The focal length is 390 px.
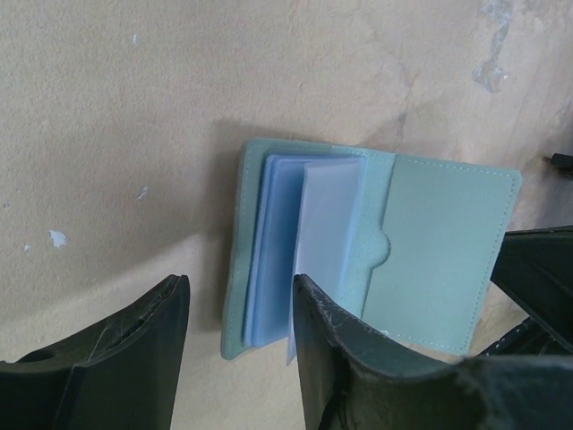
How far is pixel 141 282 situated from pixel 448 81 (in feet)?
0.691

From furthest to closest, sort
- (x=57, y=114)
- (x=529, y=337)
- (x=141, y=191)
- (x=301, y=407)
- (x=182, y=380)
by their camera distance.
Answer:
1. (x=529, y=337)
2. (x=301, y=407)
3. (x=182, y=380)
4. (x=141, y=191)
5. (x=57, y=114)

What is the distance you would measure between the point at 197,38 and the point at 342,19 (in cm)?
7.5

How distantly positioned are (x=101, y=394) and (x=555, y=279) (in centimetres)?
23.4

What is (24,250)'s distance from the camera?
137 mm

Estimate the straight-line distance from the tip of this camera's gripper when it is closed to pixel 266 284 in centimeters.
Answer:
2.4

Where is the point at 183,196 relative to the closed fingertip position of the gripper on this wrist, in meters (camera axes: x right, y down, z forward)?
(-0.027, -0.034, 0.019)

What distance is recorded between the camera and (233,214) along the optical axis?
182mm

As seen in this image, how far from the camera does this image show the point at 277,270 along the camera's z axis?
0.170 meters

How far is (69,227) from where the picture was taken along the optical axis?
144 mm

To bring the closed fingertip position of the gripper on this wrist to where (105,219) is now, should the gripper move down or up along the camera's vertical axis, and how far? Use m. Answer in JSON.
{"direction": "up", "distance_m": 0.025}

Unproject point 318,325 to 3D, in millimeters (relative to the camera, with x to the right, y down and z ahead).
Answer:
(8, 27, 95)

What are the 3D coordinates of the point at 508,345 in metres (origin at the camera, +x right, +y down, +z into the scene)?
(0.212, 0.125, 0.381)

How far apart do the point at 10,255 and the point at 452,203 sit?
191 millimetres

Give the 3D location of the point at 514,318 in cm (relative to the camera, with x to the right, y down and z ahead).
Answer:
(21.8, 9.9, 38.1)

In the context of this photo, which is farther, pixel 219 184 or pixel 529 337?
pixel 529 337

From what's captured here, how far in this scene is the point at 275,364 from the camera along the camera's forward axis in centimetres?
22.4

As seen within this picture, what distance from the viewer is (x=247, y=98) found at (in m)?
0.171

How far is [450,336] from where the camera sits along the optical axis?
0.664 ft

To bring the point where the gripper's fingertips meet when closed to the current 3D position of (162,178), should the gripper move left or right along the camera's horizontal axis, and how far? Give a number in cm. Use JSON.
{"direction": "left", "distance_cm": 3.4}

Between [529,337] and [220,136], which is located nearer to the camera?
[220,136]

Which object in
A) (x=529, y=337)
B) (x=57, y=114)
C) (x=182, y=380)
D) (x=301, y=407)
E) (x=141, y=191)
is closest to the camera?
(x=57, y=114)

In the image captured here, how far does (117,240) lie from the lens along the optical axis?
15.5 cm

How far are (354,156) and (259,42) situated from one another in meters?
0.069

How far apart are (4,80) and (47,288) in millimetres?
78

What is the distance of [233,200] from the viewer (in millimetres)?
180
